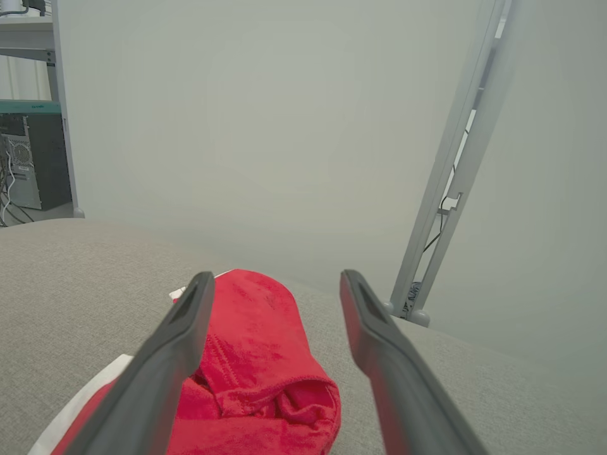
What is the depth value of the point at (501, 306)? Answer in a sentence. From where the picture was taken, the point at (501, 306) is about 63.7 cm away.
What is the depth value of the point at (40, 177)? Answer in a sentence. From where the picture was taken, the point at (40, 177) is about 133.9 cm away.
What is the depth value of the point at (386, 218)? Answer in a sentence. From where the picture was taken, the point at (386, 218) is about 66.4 cm away.
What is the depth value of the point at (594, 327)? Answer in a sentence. From where the picture was taken, the point at (594, 327) is about 58.8 cm away.
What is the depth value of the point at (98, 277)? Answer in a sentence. From where the picture was taken, the point at (98, 277) is about 35.9 cm away.
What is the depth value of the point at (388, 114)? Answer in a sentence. From where the picture was taken, the point at (388, 114) is about 61.7 cm away.
